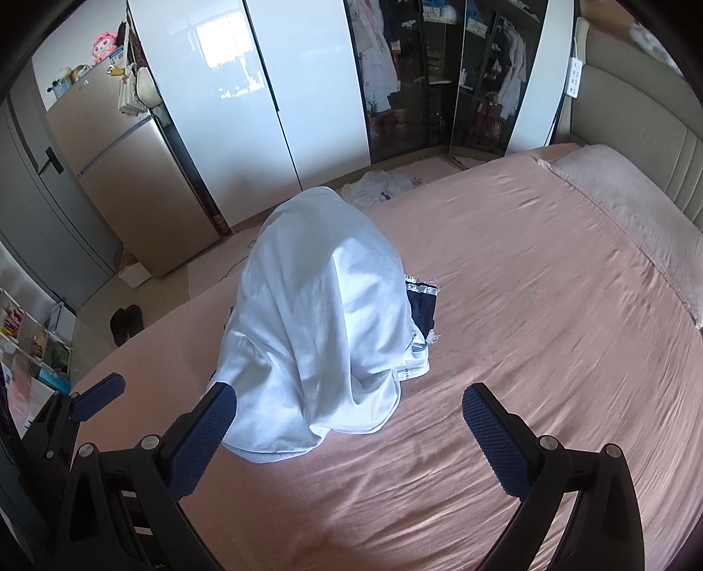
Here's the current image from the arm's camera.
Question: Range to the spot at x=317, y=452?
A. 26in
B. 12in
Answer: B.

Question: How far is the spot at x=122, y=358 from me, looking through this camera?
A. 17in
B. 9in
C. 2in
D. 4in
Answer: A.

Question: distance camera the spot at x=366, y=74
A. 40in
B. 18in
Answer: A.

Question: Estimate the real-world distance between the spot at x=122, y=358 and the spot at x=571, y=375.
A. 32in
B. 107in
C. 59in
Answer: A.

